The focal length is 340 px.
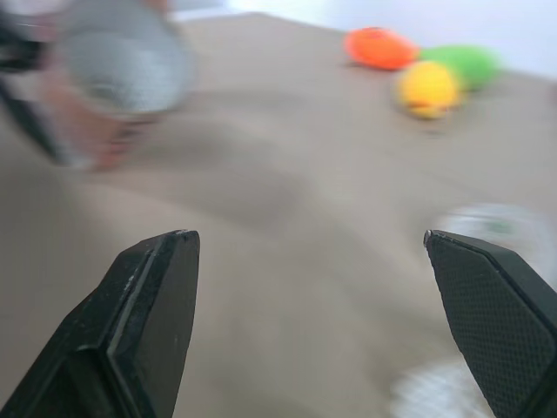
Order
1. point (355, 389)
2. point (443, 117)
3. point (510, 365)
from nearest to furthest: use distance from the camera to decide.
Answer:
point (510, 365) → point (355, 389) → point (443, 117)

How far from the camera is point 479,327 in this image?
0.248ft

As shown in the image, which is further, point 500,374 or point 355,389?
point 355,389

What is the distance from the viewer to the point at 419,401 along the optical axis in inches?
5.36

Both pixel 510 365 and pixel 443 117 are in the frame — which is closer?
pixel 510 365

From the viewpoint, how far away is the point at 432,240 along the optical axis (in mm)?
101

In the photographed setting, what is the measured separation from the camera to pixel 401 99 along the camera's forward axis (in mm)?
371

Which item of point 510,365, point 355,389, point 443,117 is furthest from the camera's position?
point 443,117

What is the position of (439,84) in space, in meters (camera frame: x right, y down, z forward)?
(0.164, -0.128, 0.348)

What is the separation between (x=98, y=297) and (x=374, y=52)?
527mm

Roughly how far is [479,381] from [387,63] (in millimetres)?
503

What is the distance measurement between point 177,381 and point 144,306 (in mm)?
21

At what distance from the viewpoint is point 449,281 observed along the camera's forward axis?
3.55 inches

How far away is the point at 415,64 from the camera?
368 millimetres

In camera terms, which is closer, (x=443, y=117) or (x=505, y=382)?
(x=505, y=382)

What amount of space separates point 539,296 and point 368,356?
0.099 metres

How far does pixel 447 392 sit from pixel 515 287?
96 mm

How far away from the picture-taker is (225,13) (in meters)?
0.838

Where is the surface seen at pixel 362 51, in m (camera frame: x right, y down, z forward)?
(0.121, -0.233, 0.502)

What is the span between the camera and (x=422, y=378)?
0.466 feet

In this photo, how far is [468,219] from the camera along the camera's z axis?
0.229 meters

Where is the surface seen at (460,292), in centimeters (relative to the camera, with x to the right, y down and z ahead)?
(4.5, 2.0, 8.4)
